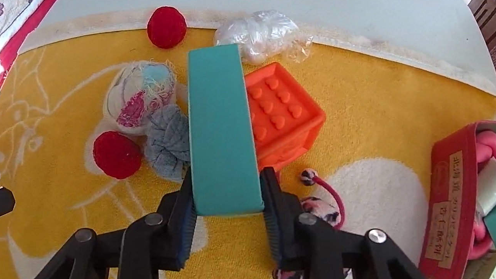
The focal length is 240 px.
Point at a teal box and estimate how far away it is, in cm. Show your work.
Location: (224, 166)
Edges: (189, 136), (251, 127)
Apparent size = √((251 − 189)² + (136 − 127)²) = 63 px
Physical size ≈ 2.8 cm
Distance = focal length × physical size ÷ apparent size = 240 × 2.8 ÷ 63 = 10.7 cm
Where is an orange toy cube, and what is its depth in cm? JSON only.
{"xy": [286, 118], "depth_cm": 13.4}
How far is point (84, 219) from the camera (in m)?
0.177
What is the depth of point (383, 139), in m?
0.172
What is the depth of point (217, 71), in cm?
12.0
